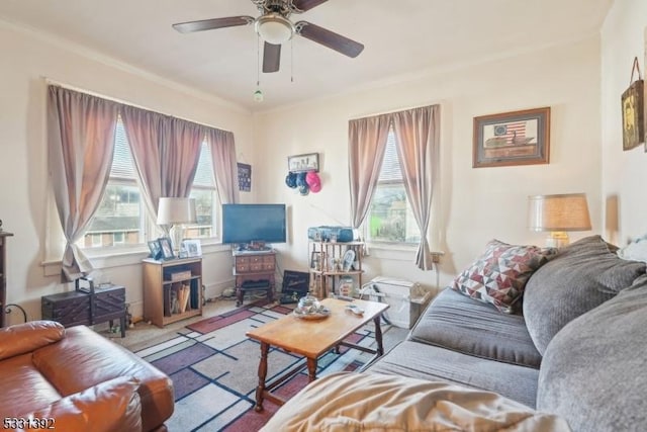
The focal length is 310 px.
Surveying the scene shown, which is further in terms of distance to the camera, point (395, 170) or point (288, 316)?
point (395, 170)

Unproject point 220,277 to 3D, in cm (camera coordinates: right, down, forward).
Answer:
(-141, 85, 429)

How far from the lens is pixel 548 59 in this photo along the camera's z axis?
2.81m

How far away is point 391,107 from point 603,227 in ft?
7.47

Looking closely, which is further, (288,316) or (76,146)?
(76,146)

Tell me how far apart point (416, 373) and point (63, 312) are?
2.85 metres

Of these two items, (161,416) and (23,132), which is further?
(23,132)

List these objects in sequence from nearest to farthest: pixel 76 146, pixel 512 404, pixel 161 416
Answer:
pixel 512 404 → pixel 161 416 → pixel 76 146

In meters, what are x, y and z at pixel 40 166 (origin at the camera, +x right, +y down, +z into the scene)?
(-2.44, -0.43, 2.70)

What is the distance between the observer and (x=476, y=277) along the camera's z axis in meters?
2.18

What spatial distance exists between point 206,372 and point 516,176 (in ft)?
10.3

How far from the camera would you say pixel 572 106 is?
8.95 ft

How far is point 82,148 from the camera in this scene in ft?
9.44

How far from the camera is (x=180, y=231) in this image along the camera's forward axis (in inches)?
143

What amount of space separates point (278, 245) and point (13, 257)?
2789 mm

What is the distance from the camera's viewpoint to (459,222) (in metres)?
3.25

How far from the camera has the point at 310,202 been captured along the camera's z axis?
4254 mm

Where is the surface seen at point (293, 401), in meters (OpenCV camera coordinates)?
(-0.07, 0.41, 0.70)

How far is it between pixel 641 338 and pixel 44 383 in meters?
2.08

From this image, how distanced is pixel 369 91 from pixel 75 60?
296 cm

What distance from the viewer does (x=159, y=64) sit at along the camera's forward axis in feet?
10.4

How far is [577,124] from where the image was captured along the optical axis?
2715 millimetres

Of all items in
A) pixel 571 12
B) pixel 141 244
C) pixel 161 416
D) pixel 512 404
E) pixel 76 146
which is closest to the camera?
pixel 512 404
